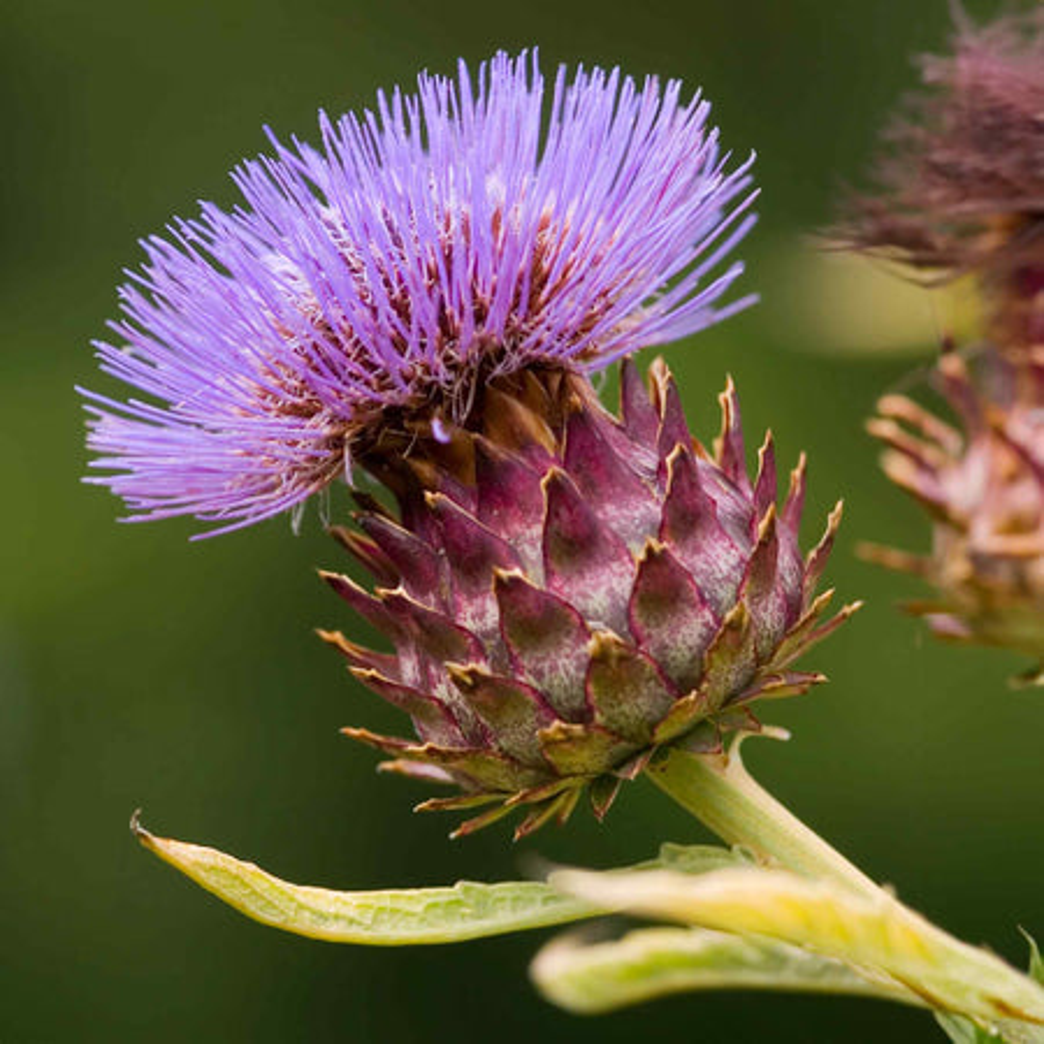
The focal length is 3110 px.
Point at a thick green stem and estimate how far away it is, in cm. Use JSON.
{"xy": [750, 815], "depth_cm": 29.9}
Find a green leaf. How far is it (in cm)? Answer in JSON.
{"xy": [400, 905], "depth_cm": 29.5}
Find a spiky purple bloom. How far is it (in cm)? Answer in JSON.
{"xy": [409, 281], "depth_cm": 30.3}
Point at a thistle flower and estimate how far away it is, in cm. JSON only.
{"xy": [488, 418], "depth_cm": 30.9}
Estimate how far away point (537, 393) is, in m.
0.31
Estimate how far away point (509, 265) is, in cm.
30.3
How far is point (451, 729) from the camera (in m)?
0.30
